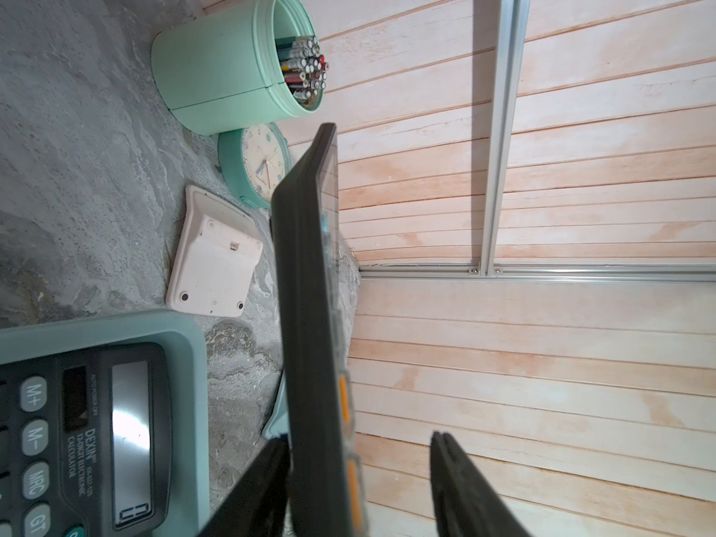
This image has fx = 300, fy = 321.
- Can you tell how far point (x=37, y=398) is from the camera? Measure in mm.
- 156 mm.
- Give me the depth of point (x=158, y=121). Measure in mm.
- 335 mm.
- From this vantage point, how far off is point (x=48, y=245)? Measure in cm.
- 24.7 cm.
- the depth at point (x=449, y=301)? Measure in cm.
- 86.9 cm.
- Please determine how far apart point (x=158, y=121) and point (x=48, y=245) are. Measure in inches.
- 6.4 in.
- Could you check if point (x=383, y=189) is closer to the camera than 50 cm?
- Nope.
